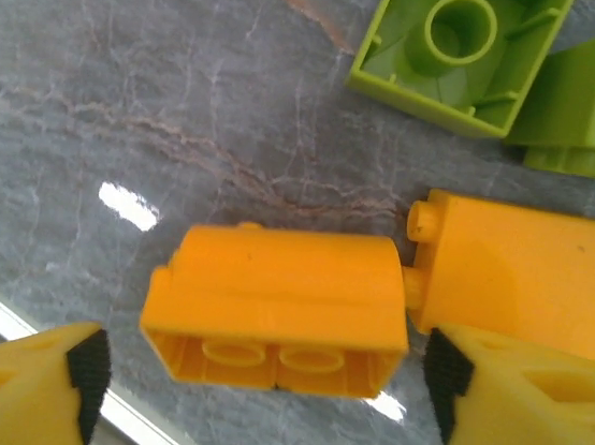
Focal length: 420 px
After releasing the upturned lime-green brick located at (466, 28), which way in the camera image should the wrist move to get to the rectangular orange plastic brick located at (272, 300), left or right? Left
If image x increased to the left instead, would the x of the rectangular orange plastic brick located at (272, 300) minus the x of the upturned lime-green brick located at (466, 28) be negative or positive? Positive
